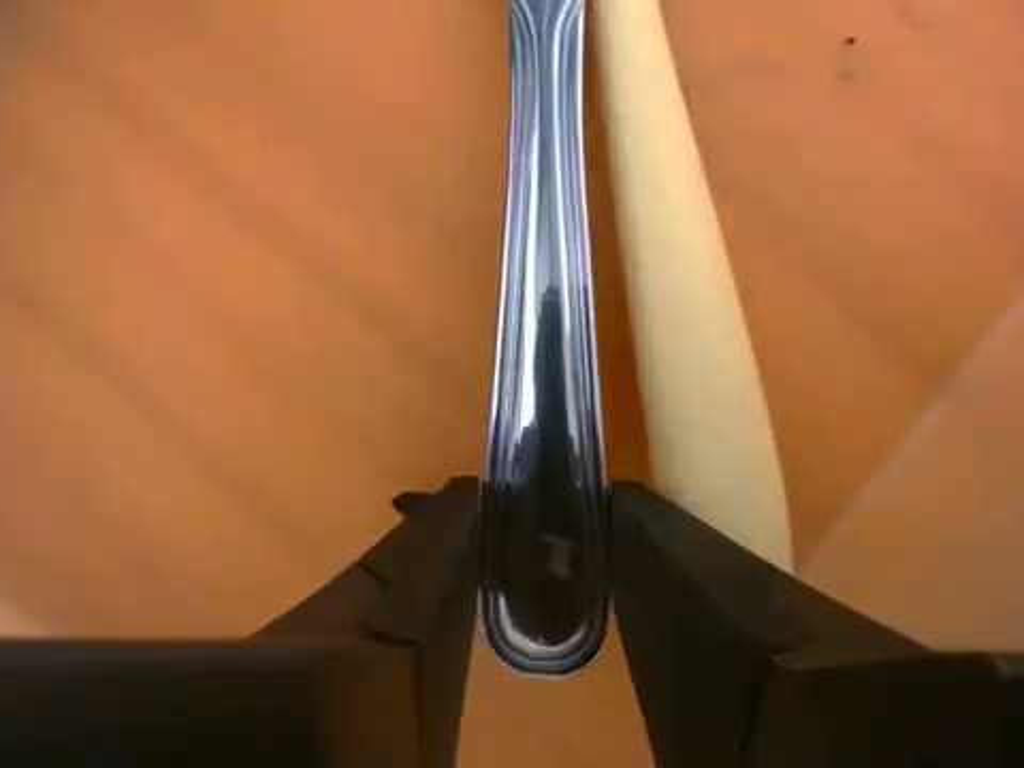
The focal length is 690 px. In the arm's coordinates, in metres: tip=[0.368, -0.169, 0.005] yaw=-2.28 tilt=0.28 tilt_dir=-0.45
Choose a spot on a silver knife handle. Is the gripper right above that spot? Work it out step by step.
Silver knife handle: pixel (538, 321)
Where the gripper would land: (554, 504)
Offset right in the picture ≈ -0.002 m
Offset up in the picture ≈ 0.029 m
Picture right, in the arm's axes = (cos(yaw), sin(yaw)) = (cos(-2.28), sin(-2.28)) = (-0.651, -0.759)
Picture up, in the arm's axes = (-sin(yaw), cos(yaw)) = (0.759, -0.651)
Move = offset right · picture right + offset up · picture up = -0.002 · (-0.651, -0.759) + 0.029 · (0.759, -0.651) = (0.023, -0.017) m
Goal = tip + move = (0.368, -0.169) + (0.023, -0.017) = (0.391, -0.186) m
Length of the move = √(0.023² + (-0.017)²) = 0.029 m
Lined up (within 0.02 m)? 0.029 ≥ 0.02, so no
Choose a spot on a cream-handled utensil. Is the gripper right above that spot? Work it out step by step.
Cream-handled utensil: pixel (688, 321)
Where the gripper would land: (554, 504)
Offset right in the picture ≈ 0.019 m
Offset up in the picture ≈ 0.029 m
Picture right, in the arm's axes = (cos(yaw), sin(yaw)) = (cos(-2.28), sin(-2.28)) = (-0.651, -0.759)
Picture up, in the arm's axes = (-sin(yaw), cos(yaw)) = (0.759, -0.651)
Move = offset right · picture right + offset up · picture up = 0.019 · (-0.651, -0.759) + 0.029 · (0.759, -0.651) = (0.010, -0.033) m
Goal = tip + move = (0.368, -0.169) + (0.010, -0.033) = (0.378, -0.202) m
Length of the move = √(0.010² + (-0.033)²) = 0.034 m
Lined up (within 0.02 m)? 0.034 ≥ 0.02, so no
